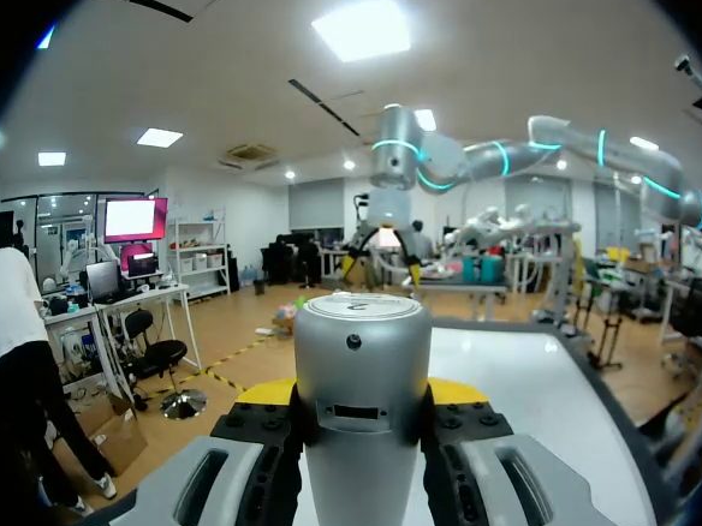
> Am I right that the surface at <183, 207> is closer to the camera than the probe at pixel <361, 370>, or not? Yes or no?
no
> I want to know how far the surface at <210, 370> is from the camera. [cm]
180.5
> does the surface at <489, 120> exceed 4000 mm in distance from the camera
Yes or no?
no
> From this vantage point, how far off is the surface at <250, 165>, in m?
4.586
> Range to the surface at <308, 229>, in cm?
579.8
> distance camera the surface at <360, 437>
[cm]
6.8
